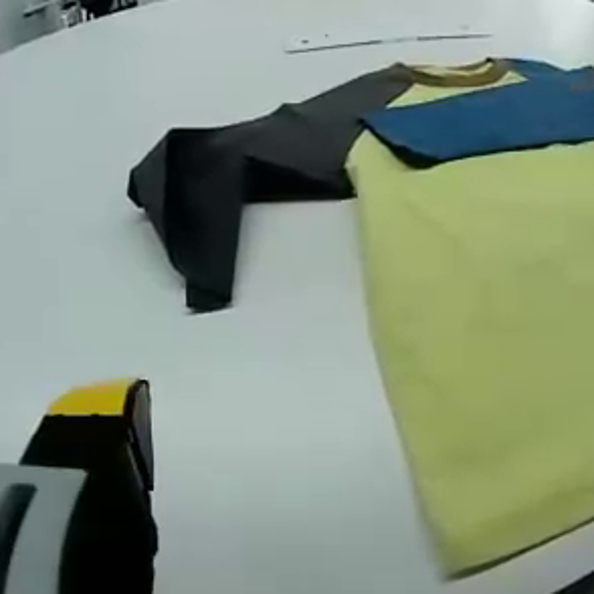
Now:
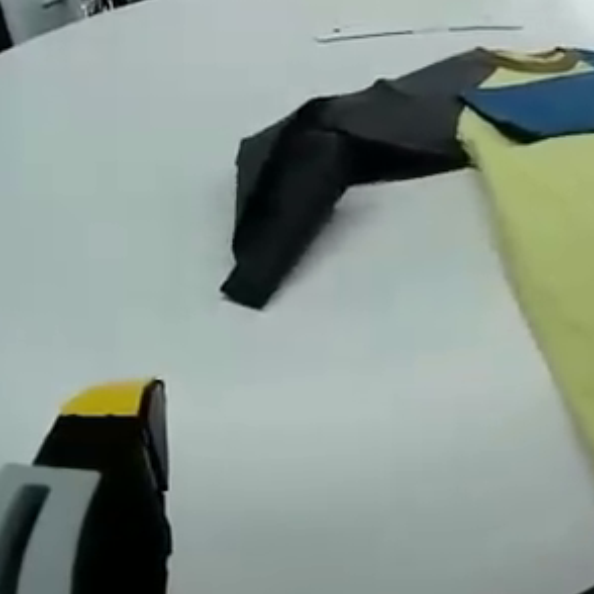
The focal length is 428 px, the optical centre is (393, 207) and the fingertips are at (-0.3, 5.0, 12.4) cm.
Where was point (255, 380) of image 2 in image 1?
[206, 388]
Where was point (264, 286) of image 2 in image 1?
[216, 297]
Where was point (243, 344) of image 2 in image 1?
[196, 352]
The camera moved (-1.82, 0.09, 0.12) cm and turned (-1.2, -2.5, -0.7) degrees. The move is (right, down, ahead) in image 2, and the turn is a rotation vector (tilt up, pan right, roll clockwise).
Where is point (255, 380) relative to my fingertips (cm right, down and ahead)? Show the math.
Same point in image 1: (206, 388)
Lens distortion: too large to triangulate
Depth by eye ~ 18.3 cm
Right of the camera ~ -6.5 cm
Down from the camera ~ 8.2 cm
From the fingertips = (right, down, depth) - fingertips = (-6.5, 8.2, 18.3) - (-0.3, 5.0, 12.4) = (-6.2, 3.2, 5.9) cm
If I closed now, would that point be between the fingertips? no
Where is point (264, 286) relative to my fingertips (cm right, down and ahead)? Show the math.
Same point in image 1: (216, 297)
Lens distortion: too large to triangulate
Depth by eye ~ 22.2 cm
Right of the camera ~ -7.0 cm
Down from the camera ~ 4.3 cm
From the fingertips = (right, down, depth) - fingertips = (-7.0, 4.3, 22.2) - (-0.3, 5.0, 12.4) = (-6.7, -0.7, 9.8) cm
If I closed now, would that point be between the fingertips? no
